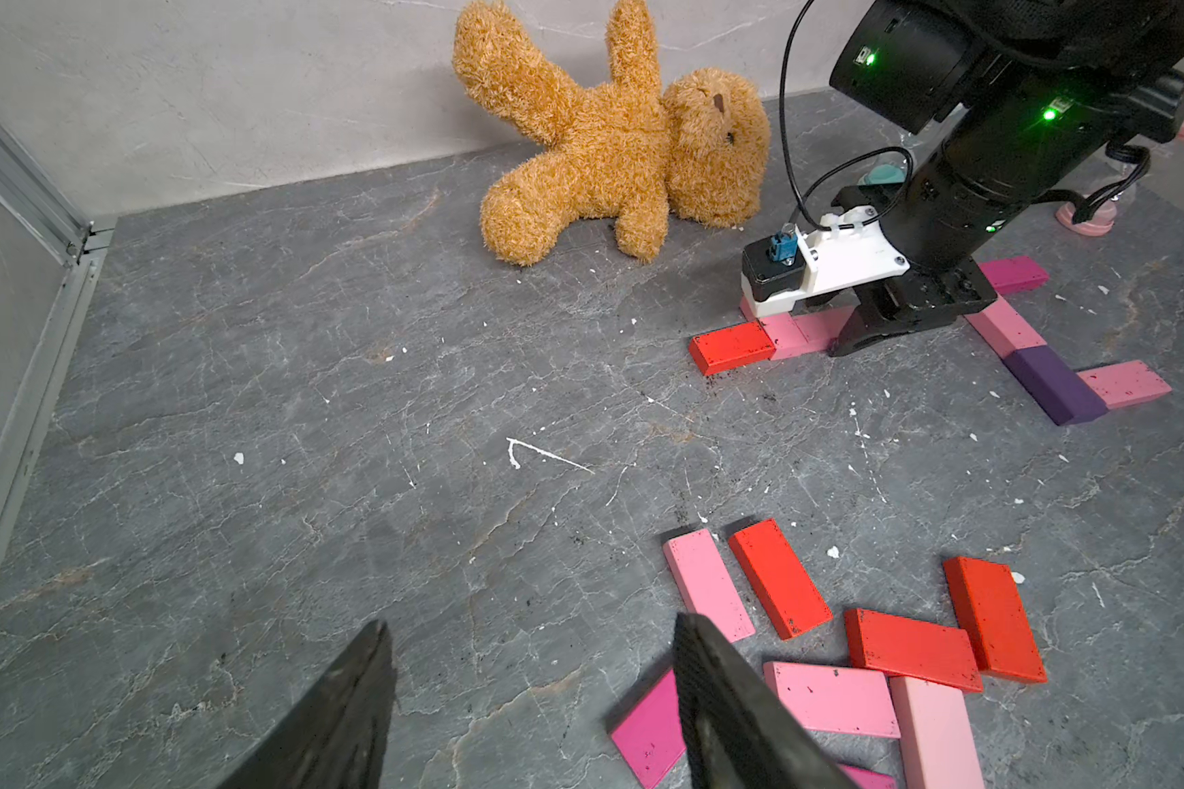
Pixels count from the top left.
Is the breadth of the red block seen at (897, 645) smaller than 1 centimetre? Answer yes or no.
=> no
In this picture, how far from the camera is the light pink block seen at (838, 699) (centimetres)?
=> around 23.7 centimetres
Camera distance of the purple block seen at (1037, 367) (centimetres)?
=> around 34.2 centimetres
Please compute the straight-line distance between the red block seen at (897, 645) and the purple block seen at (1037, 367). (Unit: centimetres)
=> around 25.0 centimetres
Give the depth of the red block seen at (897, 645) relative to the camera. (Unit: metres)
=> around 0.249 metres
